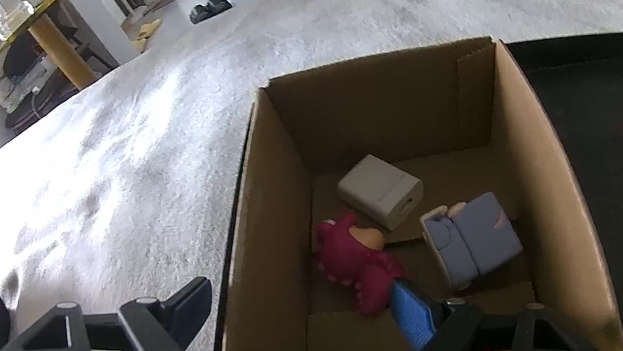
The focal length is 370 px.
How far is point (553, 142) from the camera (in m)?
0.13
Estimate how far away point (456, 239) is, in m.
0.17
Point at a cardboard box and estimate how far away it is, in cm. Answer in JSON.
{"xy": [454, 115], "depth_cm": 22.0}
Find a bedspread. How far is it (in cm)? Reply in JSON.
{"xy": [108, 203], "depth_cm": 39.1}
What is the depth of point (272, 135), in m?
0.22
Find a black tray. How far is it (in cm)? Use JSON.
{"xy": [601, 75], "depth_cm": 23.1}
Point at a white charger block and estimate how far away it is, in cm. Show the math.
Pixel: (375, 186)
Edges: (351, 170), (411, 209)
Span in the image = sqrt((411 - 351)**2 + (209 - 170)**2) = 72 px
Actual span ~ 4.8 cm
Depth = focal length * actual span / span in the image = 370 * 4.8 / 72 = 24.7 cm
